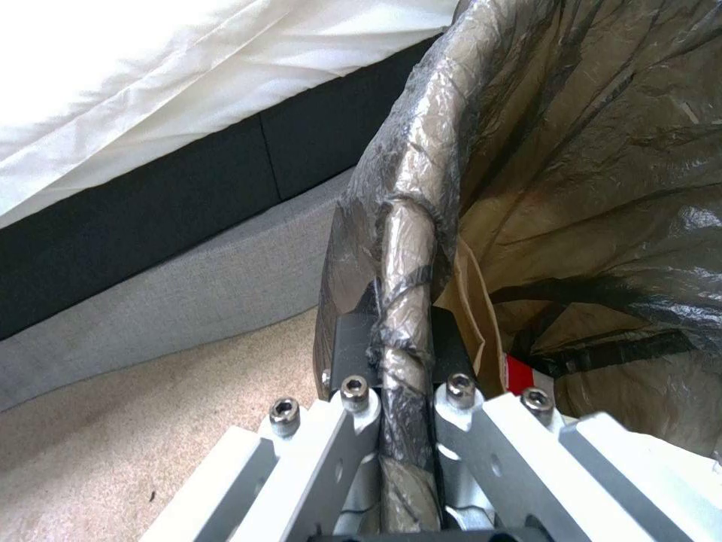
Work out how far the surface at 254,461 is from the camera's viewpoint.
8.4 cm.

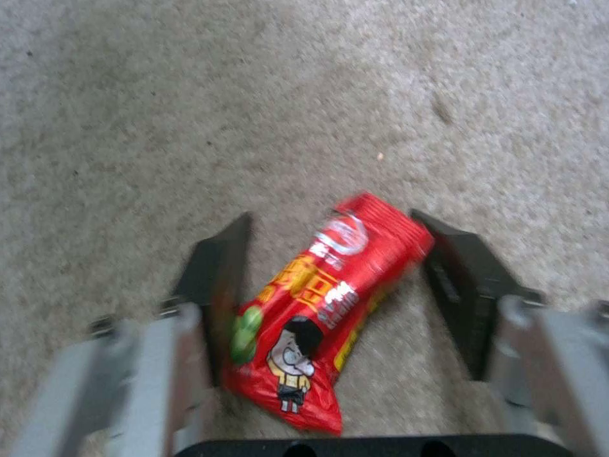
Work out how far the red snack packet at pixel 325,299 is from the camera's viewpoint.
11.2 cm.

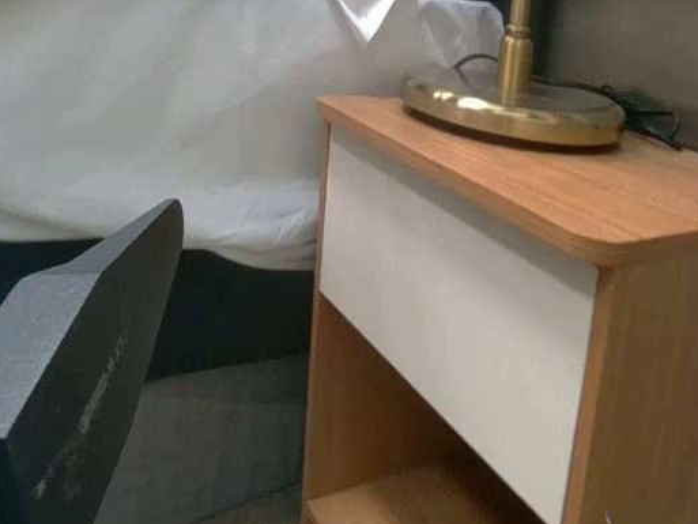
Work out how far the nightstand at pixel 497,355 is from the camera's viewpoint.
49.4 cm.

